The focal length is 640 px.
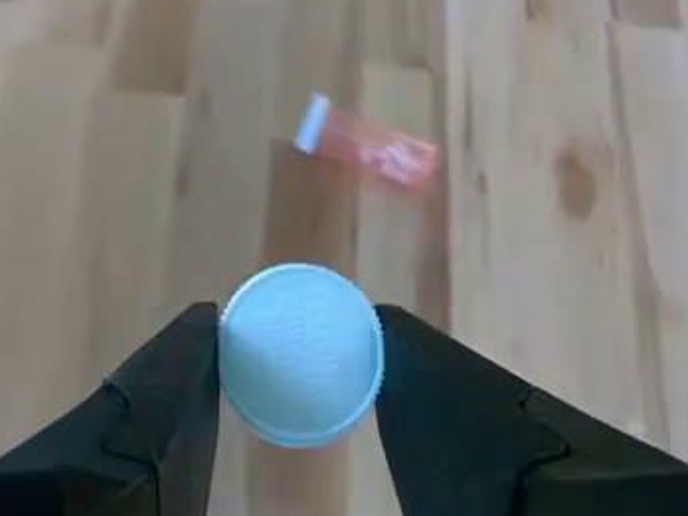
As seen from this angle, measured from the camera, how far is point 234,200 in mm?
292

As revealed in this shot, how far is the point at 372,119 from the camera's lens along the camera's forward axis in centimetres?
31.7

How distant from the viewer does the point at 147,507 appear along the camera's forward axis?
51 millimetres

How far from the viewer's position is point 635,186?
1.102 ft

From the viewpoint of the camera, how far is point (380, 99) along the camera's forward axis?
322 mm

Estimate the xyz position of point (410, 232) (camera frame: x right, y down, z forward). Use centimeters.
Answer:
(2.9, -1.2, 30.5)

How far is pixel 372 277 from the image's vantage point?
0.296m

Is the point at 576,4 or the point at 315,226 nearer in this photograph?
the point at 315,226

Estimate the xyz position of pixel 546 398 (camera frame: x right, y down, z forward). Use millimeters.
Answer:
(23, 16, 79)

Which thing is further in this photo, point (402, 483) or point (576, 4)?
point (576, 4)

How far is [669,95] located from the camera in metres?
0.356

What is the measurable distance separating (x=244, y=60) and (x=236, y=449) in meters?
0.184

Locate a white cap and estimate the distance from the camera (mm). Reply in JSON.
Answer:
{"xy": [299, 354], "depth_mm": 95}

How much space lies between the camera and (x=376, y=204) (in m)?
0.306

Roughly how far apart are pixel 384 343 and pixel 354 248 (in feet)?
0.657

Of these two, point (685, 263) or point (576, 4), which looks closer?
point (685, 263)

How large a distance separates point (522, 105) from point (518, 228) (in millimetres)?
67

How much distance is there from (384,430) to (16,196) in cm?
23.6
